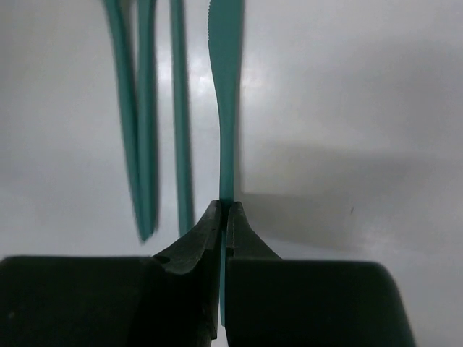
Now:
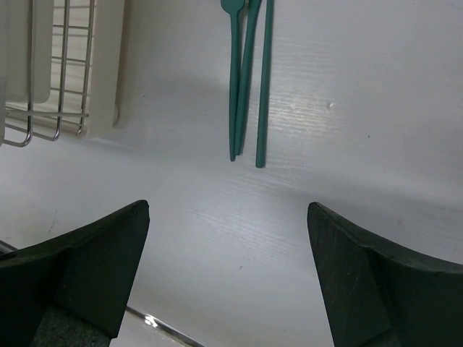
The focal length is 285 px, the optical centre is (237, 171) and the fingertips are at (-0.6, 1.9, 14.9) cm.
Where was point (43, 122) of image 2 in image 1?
out of view
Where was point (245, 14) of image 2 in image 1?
[133, 0]
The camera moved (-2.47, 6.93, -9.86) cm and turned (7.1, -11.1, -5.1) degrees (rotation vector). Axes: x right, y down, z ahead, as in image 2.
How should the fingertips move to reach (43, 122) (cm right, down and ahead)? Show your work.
In image 1: out of view, so can't triangulate
Depth ≈ 25.0 cm
Right of the camera ≈ -17.3 cm
Down from the camera ≈ -4.4 cm
Offset = (right, down, depth) - fingertips = (-17.3, -4.4, 25.0) - (-0.6, 1.9, 14.9) = (-16.7, -6.3, 10.1) cm
Would closing now pinch that exact spot? no
